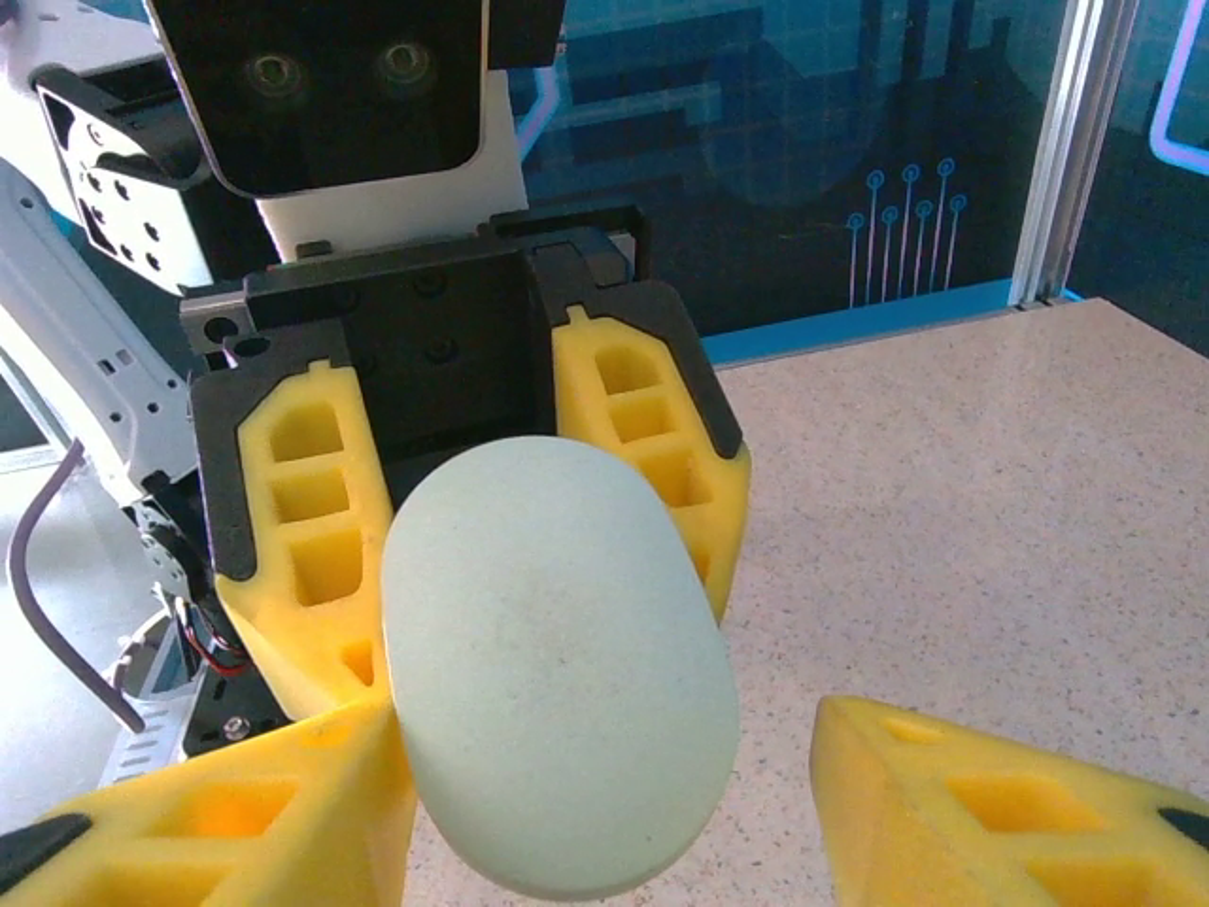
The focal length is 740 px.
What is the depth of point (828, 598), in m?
0.48
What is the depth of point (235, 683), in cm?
46.8
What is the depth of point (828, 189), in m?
0.74
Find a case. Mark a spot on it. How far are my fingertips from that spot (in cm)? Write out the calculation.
Where the fingertips would meet: pixel (618, 735), depth ≈ 9.3 cm
Case: pixel (558, 662), depth ≈ 8.4 cm
Ahead = object depth − fingertip depth = 8.4 − 9.3 = -0.9 cm
Right of the fingertips ≈ -0.7 cm
Down from the fingertips ≈ -1.2 cm
Total distance = √(ahead² + right² + down²) = √((-0.9)² + (-0.7)² + (-1.2)²) = 1.7 cm
